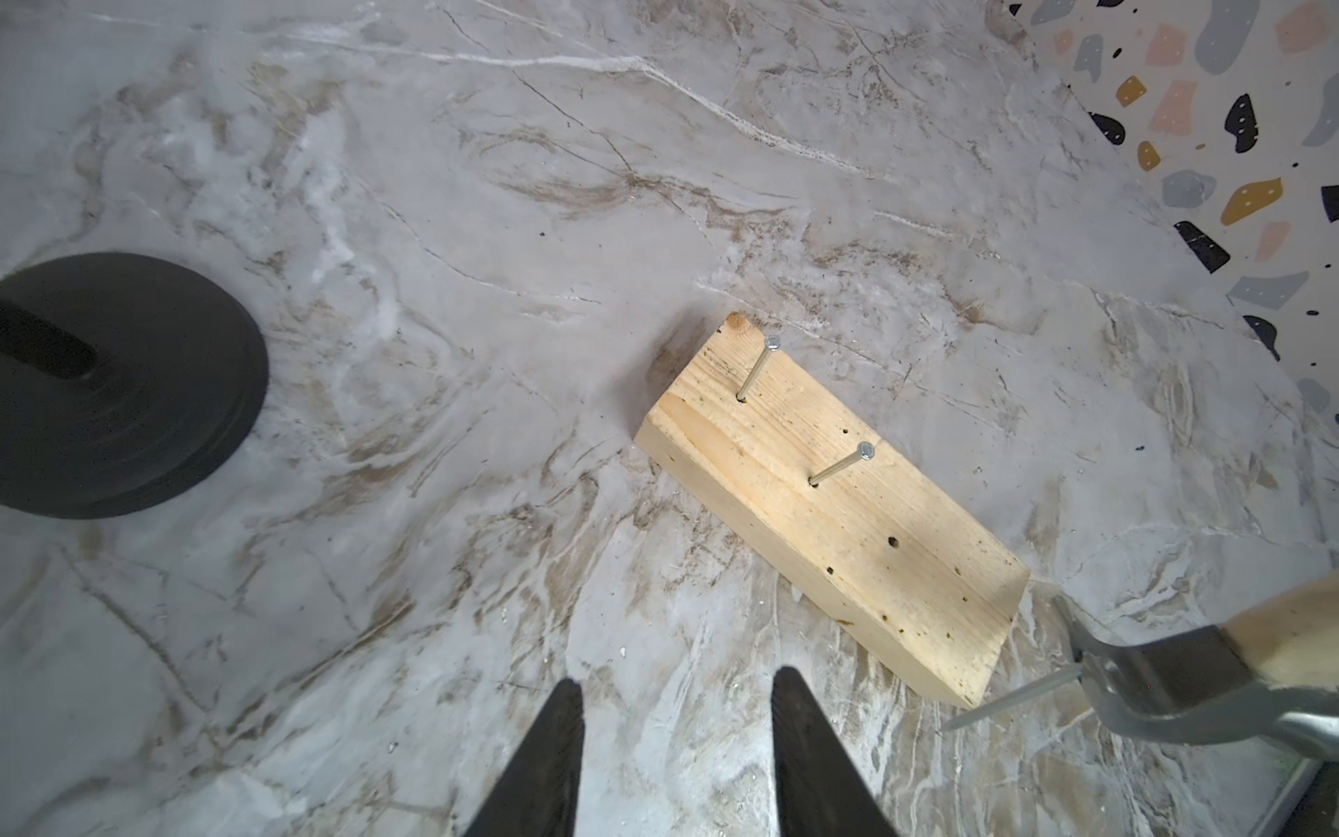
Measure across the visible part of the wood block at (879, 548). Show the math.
Physical span ≈ 20.1 cm
Edge pixels: (681, 372), (999, 654)
Span in pixels = sqrt((999 - 681)^2 + (654 - 372)^2) = 425 px
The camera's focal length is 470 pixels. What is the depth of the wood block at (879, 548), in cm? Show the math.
Distance from the camera = focal length * physical span / span in pixels = 470 * 20.1 / 425 = 22.2 cm
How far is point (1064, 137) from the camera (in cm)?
42.6
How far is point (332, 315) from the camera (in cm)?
24.1
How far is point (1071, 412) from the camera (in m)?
0.335
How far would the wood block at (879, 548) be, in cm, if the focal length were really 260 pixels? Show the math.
Distance from the camera = focal length * physical span / span in pixels = 260 * 20.1 / 425 = 12.3 cm
